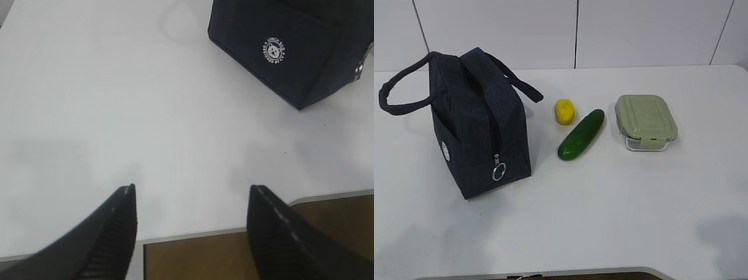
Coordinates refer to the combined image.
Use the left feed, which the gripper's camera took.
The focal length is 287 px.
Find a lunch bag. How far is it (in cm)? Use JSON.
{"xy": [292, 46], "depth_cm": 33.3}
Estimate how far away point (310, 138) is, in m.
0.348
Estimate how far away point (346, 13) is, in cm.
27.3
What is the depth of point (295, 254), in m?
0.073
